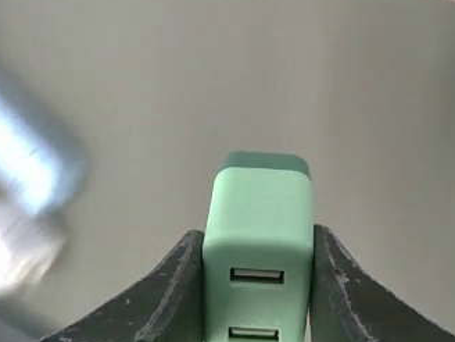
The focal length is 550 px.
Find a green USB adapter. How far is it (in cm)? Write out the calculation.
Location: (260, 228)
Opposite edges: (202, 255), (310, 261)
Size in pixels = √((310 - 202)² + (261 - 255)²) = 108 px
Real size ≈ 2.4 cm
Depth = focal length · real size / size in pixels = 550 · 2.4 / 108 = 12.2 cm
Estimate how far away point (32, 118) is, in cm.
45.6
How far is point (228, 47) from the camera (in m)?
0.32
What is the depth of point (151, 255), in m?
0.40
